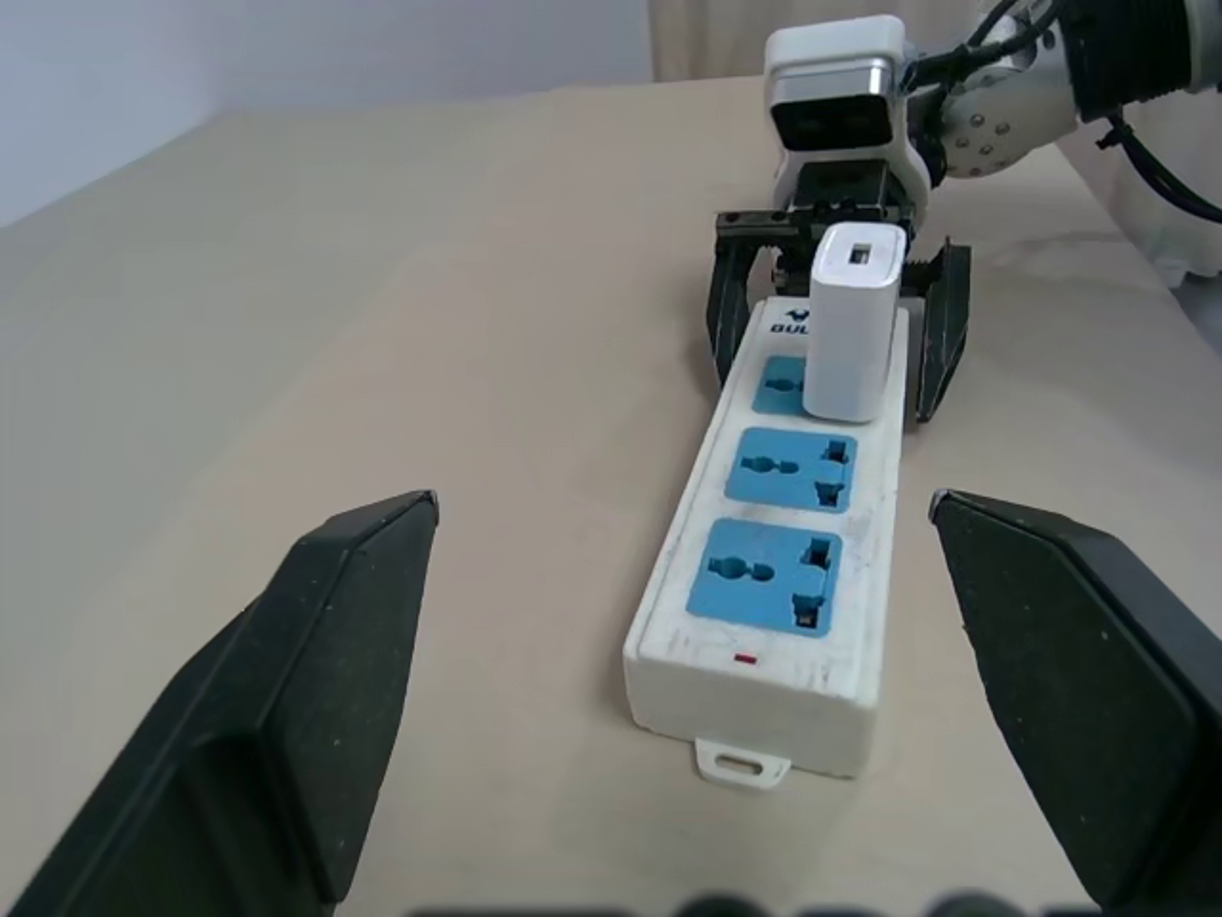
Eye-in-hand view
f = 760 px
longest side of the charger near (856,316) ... 2.4 inches
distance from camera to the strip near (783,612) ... 7.2 inches
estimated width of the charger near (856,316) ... 0.9 inches
